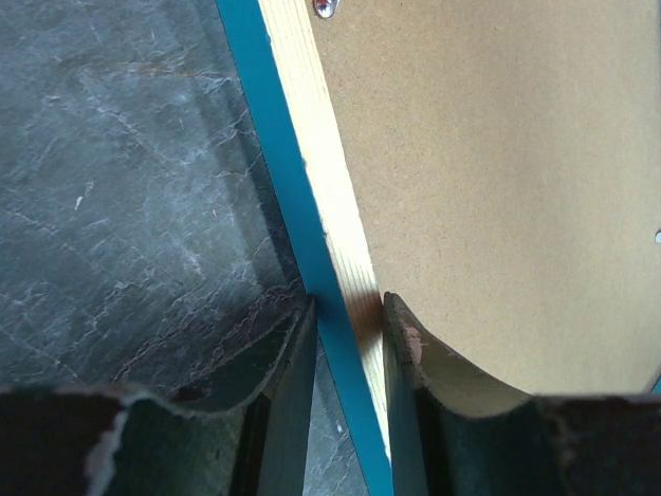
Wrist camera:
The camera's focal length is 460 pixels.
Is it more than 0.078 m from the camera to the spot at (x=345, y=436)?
Yes.
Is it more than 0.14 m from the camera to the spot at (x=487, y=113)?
Yes.
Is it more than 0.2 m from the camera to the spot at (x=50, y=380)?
No.
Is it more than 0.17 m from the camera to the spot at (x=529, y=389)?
Yes.
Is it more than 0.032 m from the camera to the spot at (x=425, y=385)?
Yes.
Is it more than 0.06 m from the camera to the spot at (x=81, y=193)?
Yes.
